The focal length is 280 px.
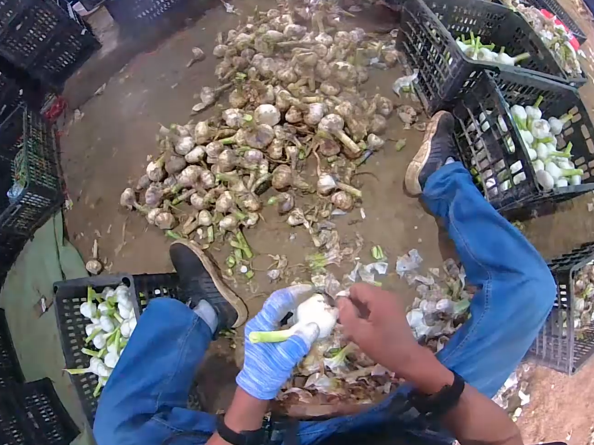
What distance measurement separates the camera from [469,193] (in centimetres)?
50.3

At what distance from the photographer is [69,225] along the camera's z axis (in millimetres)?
778

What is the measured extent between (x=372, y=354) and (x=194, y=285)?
46.2 cm

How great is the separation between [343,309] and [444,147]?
517 mm

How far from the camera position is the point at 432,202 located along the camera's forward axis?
613 mm

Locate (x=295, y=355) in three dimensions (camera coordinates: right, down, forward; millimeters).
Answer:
(-2, 146, 284)

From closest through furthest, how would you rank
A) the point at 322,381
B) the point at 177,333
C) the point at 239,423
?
the point at 239,423
the point at 177,333
the point at 322,381

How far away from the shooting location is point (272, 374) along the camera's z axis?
283 millimetres

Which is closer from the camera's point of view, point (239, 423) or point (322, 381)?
point (239, 423)

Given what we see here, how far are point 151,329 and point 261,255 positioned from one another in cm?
32.8

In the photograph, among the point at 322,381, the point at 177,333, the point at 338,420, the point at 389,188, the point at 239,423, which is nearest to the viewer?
the point at 239,423

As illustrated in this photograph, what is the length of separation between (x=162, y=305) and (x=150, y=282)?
0.057m

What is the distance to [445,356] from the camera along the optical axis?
0.393 metres

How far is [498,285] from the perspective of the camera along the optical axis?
382 millimetres

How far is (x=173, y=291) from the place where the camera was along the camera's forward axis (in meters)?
0.653

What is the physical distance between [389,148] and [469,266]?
394 mm

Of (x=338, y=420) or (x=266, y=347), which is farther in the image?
(x=338, y=420)

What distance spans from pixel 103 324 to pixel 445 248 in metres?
0.894

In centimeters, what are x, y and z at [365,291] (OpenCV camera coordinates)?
(8.2, 8.2, 32.1)

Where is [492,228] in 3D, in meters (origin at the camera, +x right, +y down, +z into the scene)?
(0.365, 0.006, 0.433)

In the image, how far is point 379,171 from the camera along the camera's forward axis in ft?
2.345

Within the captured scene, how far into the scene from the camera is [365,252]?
663 mm

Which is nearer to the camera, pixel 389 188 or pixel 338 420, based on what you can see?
pixel 338 420
